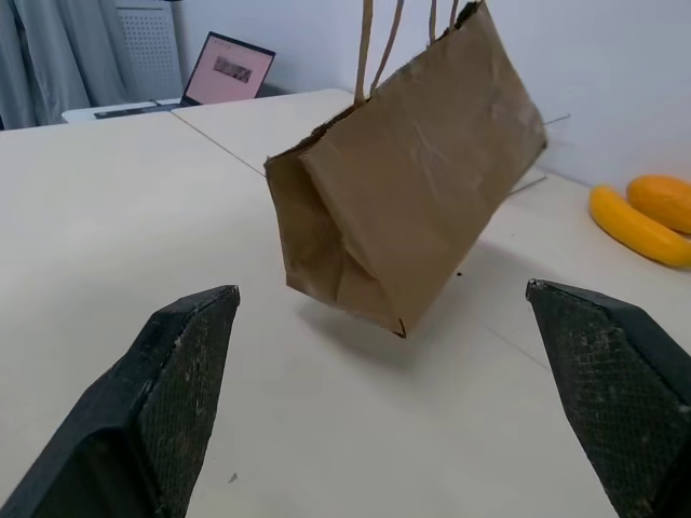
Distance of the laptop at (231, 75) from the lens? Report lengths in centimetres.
Approx. 111.4 cm.
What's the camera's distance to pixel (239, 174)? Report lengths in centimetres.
Approx. 55.5 cm.
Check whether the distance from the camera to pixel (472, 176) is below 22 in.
Yes.
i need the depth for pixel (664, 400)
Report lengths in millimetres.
Approx. 60 mm.
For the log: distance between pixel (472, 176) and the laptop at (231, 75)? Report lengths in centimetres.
Approx. 98.8 cm.
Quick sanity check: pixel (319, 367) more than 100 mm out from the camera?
Yes.
